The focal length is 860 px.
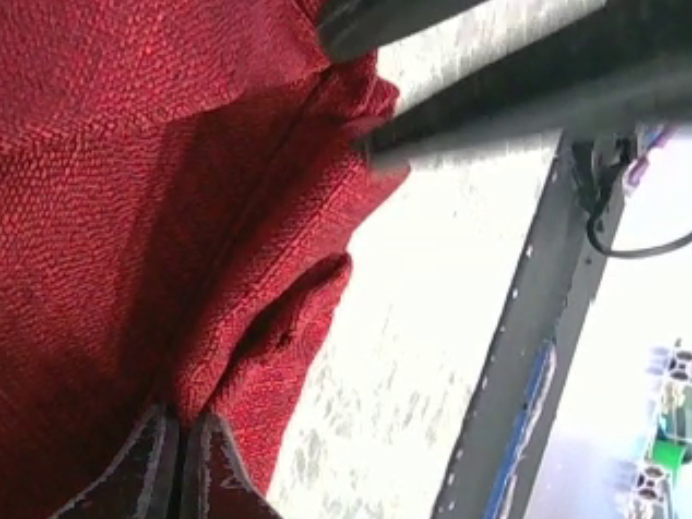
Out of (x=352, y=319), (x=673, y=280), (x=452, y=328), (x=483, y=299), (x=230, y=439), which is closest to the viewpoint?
(x=230, y=439)

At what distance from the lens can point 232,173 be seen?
0.490ft

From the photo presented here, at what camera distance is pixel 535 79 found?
9.4 centimetres

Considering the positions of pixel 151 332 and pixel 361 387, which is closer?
pixel 151 332

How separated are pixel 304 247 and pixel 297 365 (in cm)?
2.9

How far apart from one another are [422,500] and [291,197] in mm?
197

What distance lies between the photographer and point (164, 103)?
117mm

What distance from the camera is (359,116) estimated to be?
0.558ft

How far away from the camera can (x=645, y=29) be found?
85 millimetres

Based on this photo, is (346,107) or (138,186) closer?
(138,186)

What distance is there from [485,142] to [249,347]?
0.060 m

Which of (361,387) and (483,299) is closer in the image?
(361,387)

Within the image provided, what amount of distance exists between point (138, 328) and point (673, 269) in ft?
2.306

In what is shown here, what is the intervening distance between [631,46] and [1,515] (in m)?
0.099

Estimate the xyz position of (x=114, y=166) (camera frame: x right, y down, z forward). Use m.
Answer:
(-0.034, -0.014, 0.123)

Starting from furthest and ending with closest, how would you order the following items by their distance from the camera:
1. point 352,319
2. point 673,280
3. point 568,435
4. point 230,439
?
1. point 673,280
2. point 568,435
3. point 352,319
4. point 230,439

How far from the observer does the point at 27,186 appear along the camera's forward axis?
0.108 metres

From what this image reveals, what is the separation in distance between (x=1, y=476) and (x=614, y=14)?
0.310 feet

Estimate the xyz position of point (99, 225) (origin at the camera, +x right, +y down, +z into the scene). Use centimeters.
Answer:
(-3.6, -0.5, 12.2)

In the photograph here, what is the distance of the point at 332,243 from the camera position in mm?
158

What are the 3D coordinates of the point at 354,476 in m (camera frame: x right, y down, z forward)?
(0.002, 0.066, 0.258)

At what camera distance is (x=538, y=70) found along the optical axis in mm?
93

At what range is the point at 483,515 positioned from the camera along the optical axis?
382 millimetres
